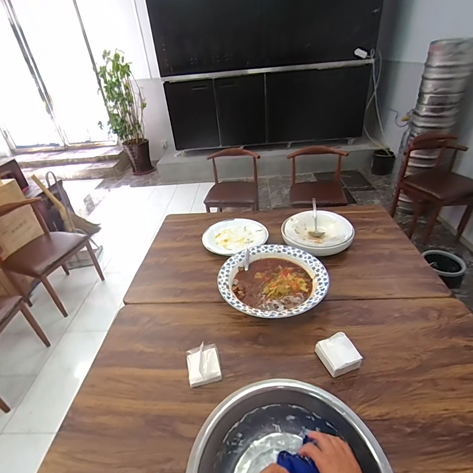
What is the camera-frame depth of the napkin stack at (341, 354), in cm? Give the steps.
Edge pixels: (327, 338), (350, 371)
Physical size parallel to the image plane: about 11.3 cm
Apparent size = sqrt((350 - 327)^2 + (371 - 338)^2) = 40 px
Focal length: about 290 px
Distance = focal length * physical size / apparent size = 290 * 11.3 / 40 = 81.9 cm
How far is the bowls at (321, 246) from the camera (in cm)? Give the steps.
Edge pixels: (281, 233), (355, 233)
Physical size parallel to the image plane: about 32.6 cm
Apparent size = 355 - 281 = 74 px
Distance = focal length * physical size / apparent size = 290 * 32.6 / 74 = 127.8 cm
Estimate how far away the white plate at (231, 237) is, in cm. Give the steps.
Edge pixels: (205, 247), (265, 226)
Physical size parallel to the image plane: about 29.6 cm
Apparent size = sqrt((265 - 205)^2 + (247 - 226)^2) = 64 px
Distance = focal length * physical size / apparent size = 290 * 29.6 / 64 = 134.1 cm
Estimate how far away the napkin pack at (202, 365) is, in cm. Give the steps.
Edge pixels: (202, 342), (208, 384)
Physical size parallel to the image plane: about 12.1 cm
Apparent size = sqrt((208 - 202)^2 + (384 - 342)^2) = 42 px
Distance = focal length * physical size / apparent size = 290 * 12.1 / 42 = 83.5 cm
